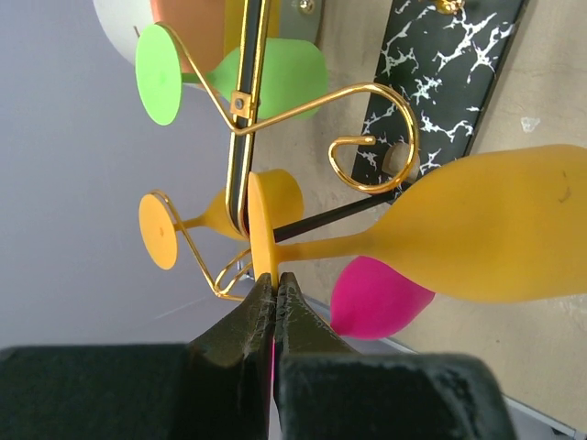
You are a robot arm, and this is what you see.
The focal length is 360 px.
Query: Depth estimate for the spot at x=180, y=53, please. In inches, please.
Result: 10.3
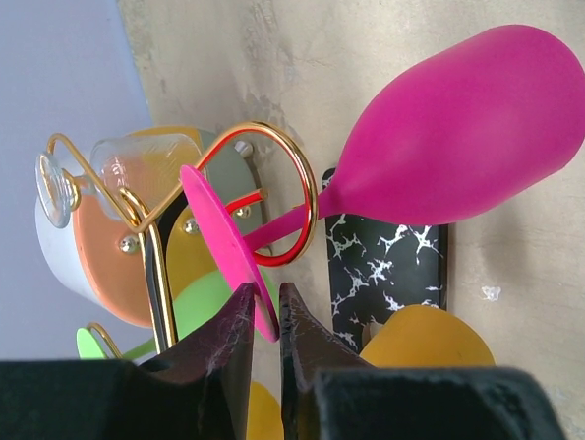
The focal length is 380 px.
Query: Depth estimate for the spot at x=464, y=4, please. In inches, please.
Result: 12.8
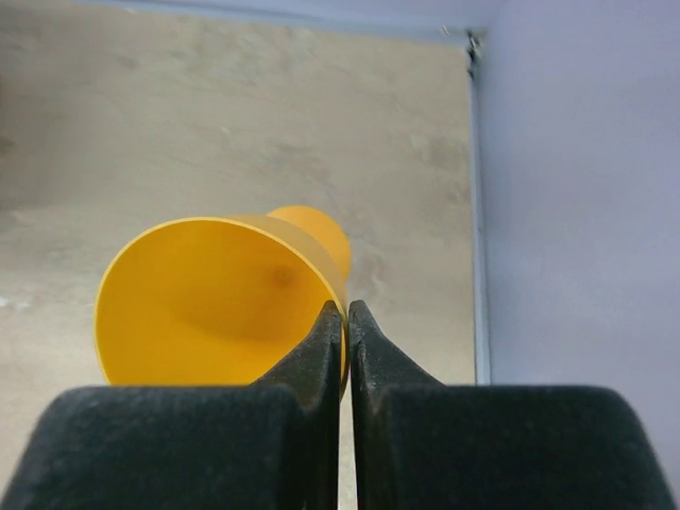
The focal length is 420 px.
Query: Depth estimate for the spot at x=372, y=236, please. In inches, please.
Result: 18.2
